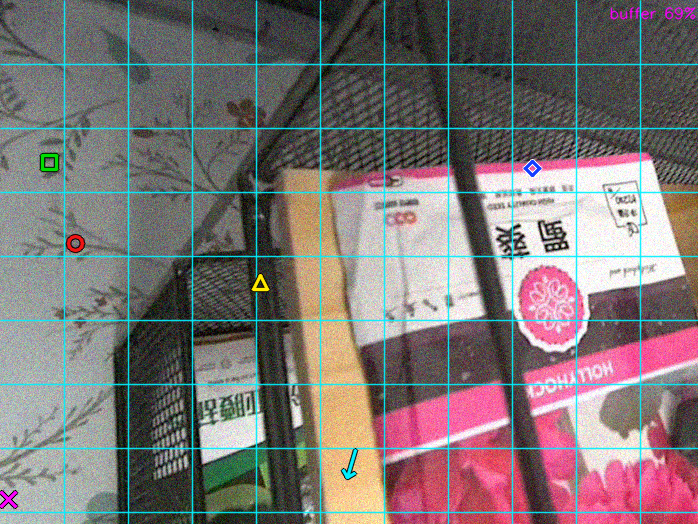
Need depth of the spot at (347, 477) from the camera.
Along the camera's viewing axis, the spot at (347, 477) is 17.4 centimetres out.

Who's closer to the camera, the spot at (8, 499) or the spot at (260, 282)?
Of the spot at (260, 282) and the spot at (8, 499), the one nearer the lens is the spot at (260, 282).

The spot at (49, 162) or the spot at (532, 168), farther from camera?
Between the spot at (49, 162) and the spot at (532, 168), the more distant from the lens is the spot at (49, 162).

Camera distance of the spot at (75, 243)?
The camera sees the spot at (75, 243) at a depth of 33.9 centimetres.

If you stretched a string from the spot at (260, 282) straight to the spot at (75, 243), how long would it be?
The direct distance between the spot at (260, 282) and the spot at (75, 243) works out to 17.2 centimetres.

